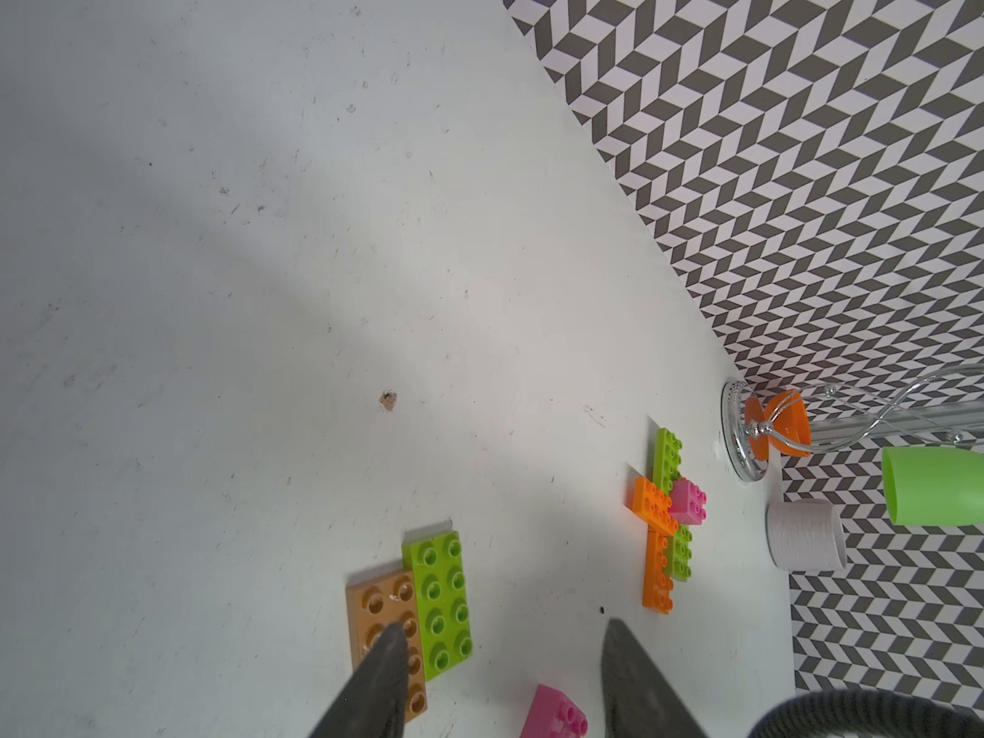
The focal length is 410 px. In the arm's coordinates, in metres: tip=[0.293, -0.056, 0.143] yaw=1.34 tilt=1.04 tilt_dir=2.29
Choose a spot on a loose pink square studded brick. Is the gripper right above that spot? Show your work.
Loose pink square studded brick: pixel (552, 712)
Spot straight below the gripper: (277, 581)
Error right in the image: about 0.171 m
Error up in the image: about -0.080 m
Image right, in the arm's axes = (cos(yaw), sin(yaw)) = (cos(1.34), sin(1.34)) = (0.229, 0.973)
Image up, in the arm's axes = (-sin(yaw), cos(yaw)) = (-0.973, 0.229)
Move = error right * image right + error up * image up = 0.171 * (0.229, 0.973) + (-0.080) * (-0.973, 0.229) = (0.117, 0.148) m
New position = tip + move = (0.293, -0.056) + (0.117, 0.148) = (0.410, 0.092) m
Distance to move = sqrt(0.117^2 + 0.148^2) = 0.189 m
Lined up (within 0.02 m)? 0.189 >= 0.02, so no
